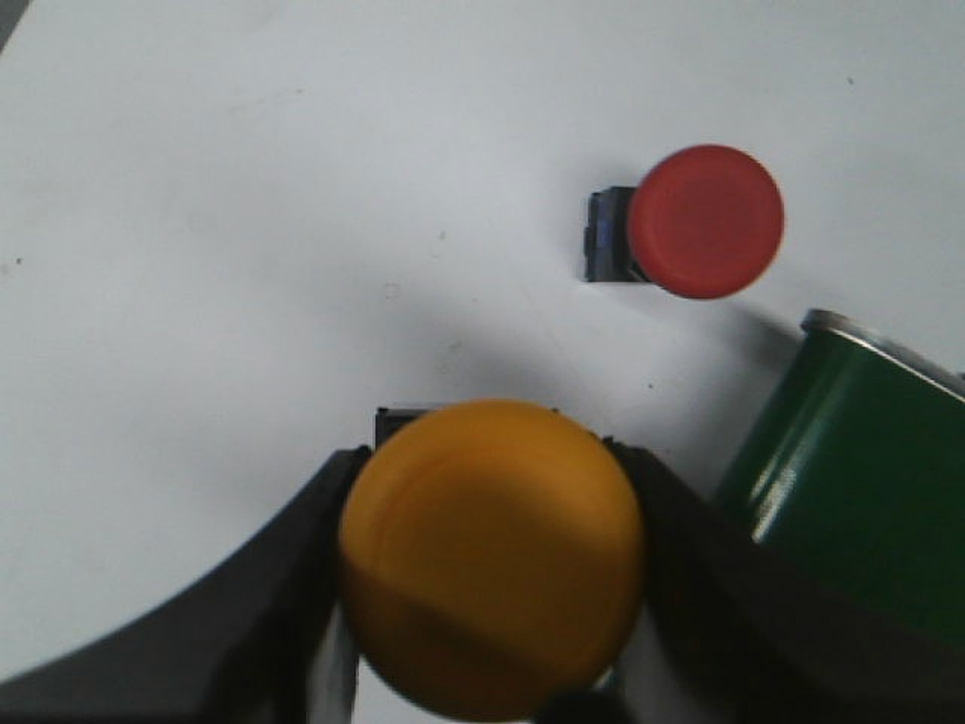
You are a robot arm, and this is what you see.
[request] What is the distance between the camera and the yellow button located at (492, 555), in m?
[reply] 0.094 m
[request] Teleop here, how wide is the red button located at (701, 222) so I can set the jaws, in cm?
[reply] 3.6 cm
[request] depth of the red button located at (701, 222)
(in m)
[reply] 0.180 m
